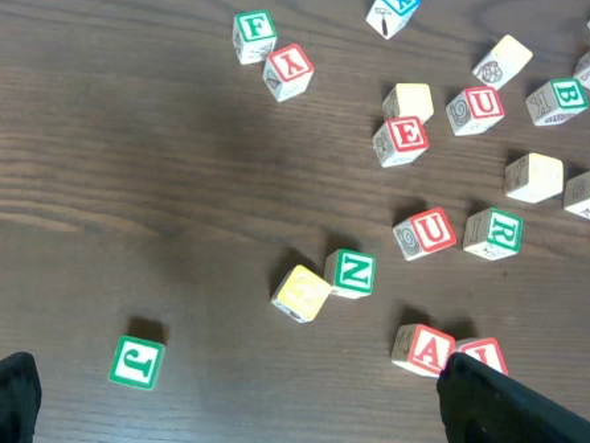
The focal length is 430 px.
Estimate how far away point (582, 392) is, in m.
0.338
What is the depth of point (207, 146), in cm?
36.5
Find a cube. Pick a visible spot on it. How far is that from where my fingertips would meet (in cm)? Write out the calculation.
Where the fingertips would meet: at (232, 379), depth ≈ 9.5 cm
Cube: at (507, 58), depth ≈ 38.3 cm
Forward = object depth − fingertip depth = 38.3 − 9.5 = 28.8 cm
Right of the fingertips ≈ 24.5 cm
Down from the fingertips ≈ -18.5 cm
Straight-line distance = √(forward² + right² + down²) = √(28.8² + 24.5² + (-18.5)²) = 42.1 cm
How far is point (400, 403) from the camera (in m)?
0.323
